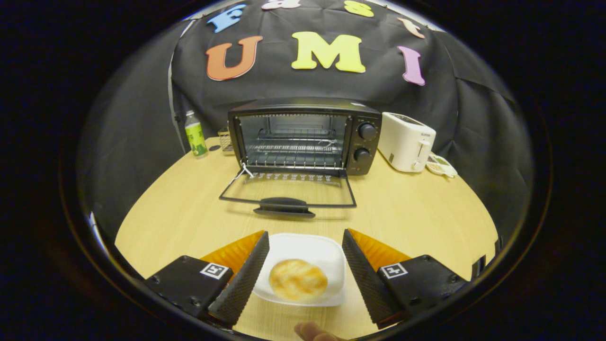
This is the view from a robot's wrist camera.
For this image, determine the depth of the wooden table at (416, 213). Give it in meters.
Approx. 0.273 m.
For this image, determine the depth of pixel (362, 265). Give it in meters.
Approx. 0.083 m.
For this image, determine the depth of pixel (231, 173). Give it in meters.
Approx. 0.403 m.
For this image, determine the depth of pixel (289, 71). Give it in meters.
Approx. 0.528 m.
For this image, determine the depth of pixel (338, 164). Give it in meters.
Approx. 0.371 m.
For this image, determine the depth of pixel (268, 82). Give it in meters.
Approx. 0.550 m.
